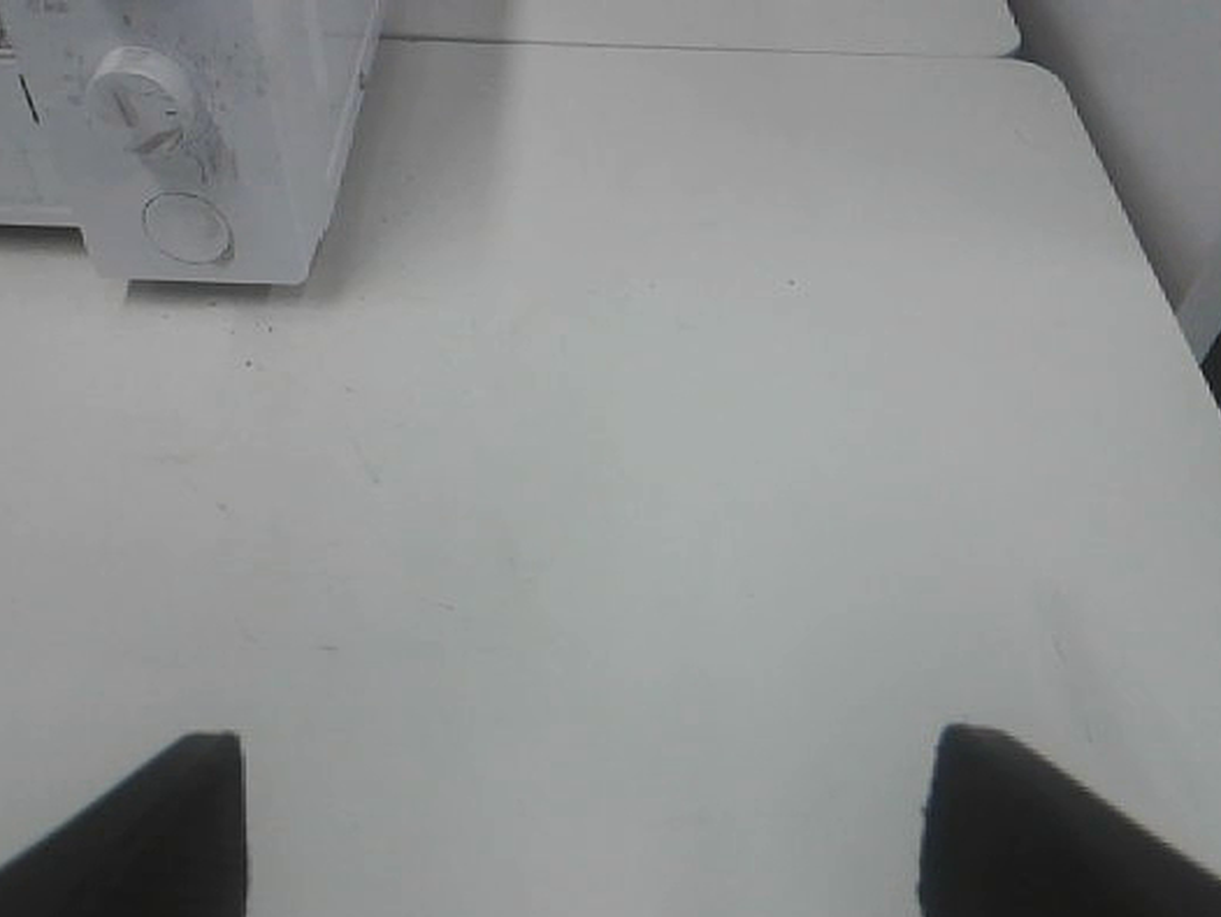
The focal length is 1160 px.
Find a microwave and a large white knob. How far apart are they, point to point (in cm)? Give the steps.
Microwave: at (177, 128), depth ≈ 43.9 cm
Large white knob: at (140, 91), depth ≈ 42.7 cm
Difference across the image ≈ 1.3 cm
Depth difference = 43.9 - 42.7 = 1.2 cm
Distance = sqrt(difference across the image^2 + depth difference^2) = sqrt(1.3^2 + 1.2^2) = 1.8 cm
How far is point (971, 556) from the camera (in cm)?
44.8
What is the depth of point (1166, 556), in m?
0.451
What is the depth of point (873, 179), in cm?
61.0
